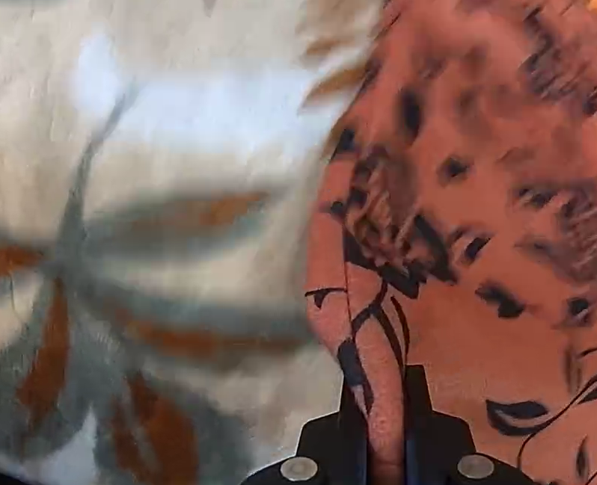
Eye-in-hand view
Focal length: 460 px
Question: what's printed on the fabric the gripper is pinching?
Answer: It has a dark floral print with leaves and curling stems.

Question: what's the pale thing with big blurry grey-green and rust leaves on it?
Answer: A leaf-patterned fabric

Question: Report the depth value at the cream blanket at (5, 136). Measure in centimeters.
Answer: 13.5

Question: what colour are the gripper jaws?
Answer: Black with silver-grey round spots

